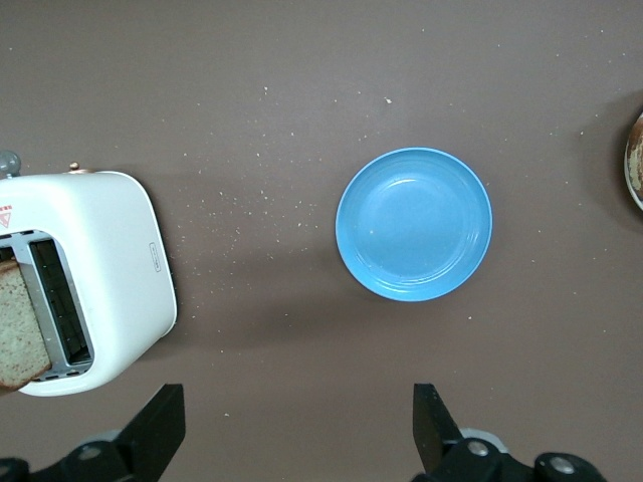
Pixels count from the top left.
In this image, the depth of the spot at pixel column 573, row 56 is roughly forty-eight centimetres.
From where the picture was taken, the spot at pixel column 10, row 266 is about thirty-six centimetres away.
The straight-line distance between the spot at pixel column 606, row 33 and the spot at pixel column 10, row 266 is seventy centimetres.
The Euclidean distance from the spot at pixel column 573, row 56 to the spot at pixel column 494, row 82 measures ten centimetres.
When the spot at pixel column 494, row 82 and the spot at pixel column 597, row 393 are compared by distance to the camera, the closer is the spot at pixel column 494, row 82.
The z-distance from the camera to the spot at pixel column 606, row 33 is forty-seven centimetres.
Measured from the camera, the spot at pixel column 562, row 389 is fifty-six centimetres away.
